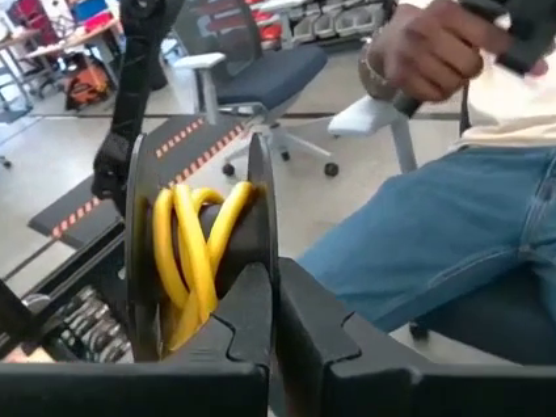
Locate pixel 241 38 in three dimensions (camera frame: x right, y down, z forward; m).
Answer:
(-0.184, -0.848, 2.101)

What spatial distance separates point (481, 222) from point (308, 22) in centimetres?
299.4

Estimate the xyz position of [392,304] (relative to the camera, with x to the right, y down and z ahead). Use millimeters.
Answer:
(155, 132, 601)

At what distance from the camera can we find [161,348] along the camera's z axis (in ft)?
0.371

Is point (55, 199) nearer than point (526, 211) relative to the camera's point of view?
No

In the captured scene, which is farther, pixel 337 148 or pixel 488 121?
pixel 337 148

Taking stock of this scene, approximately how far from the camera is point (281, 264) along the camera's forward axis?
101mm

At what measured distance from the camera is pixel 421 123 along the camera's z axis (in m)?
2.148

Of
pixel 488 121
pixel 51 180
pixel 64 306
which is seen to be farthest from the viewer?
pixel 51 180

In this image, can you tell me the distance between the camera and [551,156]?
66.7 cm

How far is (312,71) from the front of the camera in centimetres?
189.5

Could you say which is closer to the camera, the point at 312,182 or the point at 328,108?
the point at 312,182

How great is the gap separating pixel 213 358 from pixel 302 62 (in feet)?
6.469

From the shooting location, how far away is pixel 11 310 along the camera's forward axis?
0.540 metres

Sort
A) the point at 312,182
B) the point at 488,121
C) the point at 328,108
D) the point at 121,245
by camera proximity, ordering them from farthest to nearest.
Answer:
the point at 328,108 → the point at 312,182 → the point at 488,121 → the point at 121,245

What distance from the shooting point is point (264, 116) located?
72.45 inches

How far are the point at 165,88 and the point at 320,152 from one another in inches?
106.49

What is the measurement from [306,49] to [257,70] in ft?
0.820

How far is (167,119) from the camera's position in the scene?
3.398 m

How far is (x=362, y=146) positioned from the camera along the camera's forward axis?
213.1 cm

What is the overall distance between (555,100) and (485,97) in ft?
0.365

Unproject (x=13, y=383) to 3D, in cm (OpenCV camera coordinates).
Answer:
(-2.1, 1.4, 3.2)

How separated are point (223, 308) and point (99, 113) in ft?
15.529
